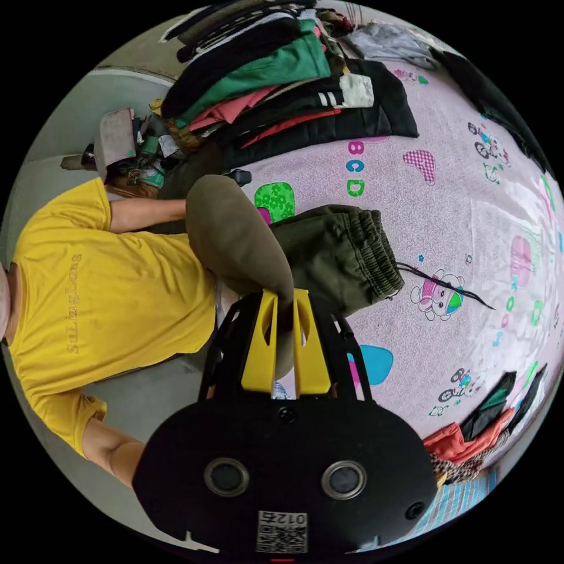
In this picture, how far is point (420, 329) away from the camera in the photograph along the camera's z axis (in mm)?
352

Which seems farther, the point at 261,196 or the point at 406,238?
the point at 261,196

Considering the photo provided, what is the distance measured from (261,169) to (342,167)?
10.43 inches

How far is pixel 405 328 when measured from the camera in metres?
0.373

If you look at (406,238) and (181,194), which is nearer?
(406,238)

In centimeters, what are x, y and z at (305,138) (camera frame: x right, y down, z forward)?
(6.6, -43.8, 36.9)

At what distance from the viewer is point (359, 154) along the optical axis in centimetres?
33.8

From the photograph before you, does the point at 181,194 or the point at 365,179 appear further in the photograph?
the point at 181,194

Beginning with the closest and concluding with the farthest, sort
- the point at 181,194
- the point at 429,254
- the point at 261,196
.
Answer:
the point at 429,254 → the point at 261,196 → the point at 181,194

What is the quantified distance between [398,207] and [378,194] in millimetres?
60

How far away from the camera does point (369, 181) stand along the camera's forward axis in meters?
0.343

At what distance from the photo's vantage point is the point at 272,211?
0.484m

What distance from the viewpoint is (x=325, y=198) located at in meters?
0.400

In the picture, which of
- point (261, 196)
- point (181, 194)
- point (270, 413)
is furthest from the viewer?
point (181, 194)

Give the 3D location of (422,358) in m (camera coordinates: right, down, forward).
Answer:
(0.413, 0.212, 0.355)

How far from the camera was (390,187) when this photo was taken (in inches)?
12.77

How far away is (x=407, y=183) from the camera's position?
300 mm

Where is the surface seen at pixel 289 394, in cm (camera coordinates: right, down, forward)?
(2.6, 44.1, 59.0)

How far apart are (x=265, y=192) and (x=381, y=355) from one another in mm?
616

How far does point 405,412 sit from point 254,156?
1.061 meters

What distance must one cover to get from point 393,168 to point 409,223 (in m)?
0.156

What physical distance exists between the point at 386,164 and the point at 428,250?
252mm

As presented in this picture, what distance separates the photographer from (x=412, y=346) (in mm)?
366
